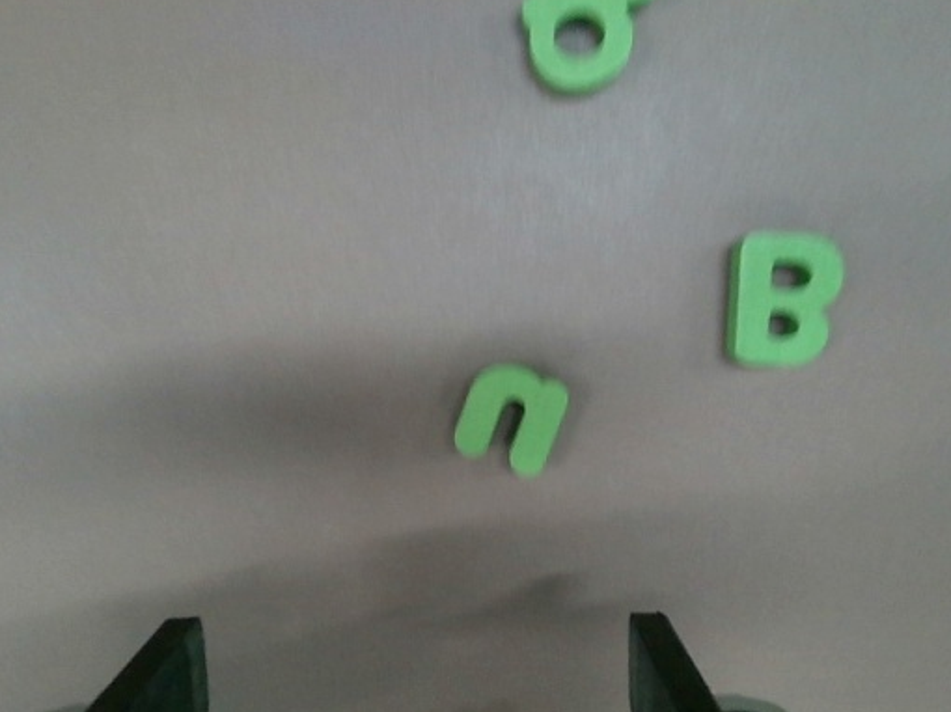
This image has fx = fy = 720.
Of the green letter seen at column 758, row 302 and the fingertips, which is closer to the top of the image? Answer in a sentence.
The green letter seen at column 758, row 302 is nearer the top of the image than the fingertips.
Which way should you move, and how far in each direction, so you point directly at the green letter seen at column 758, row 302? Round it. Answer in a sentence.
Move 0.08 m right and 0.07 m up to align with the green letter seen at column 758, row 302.
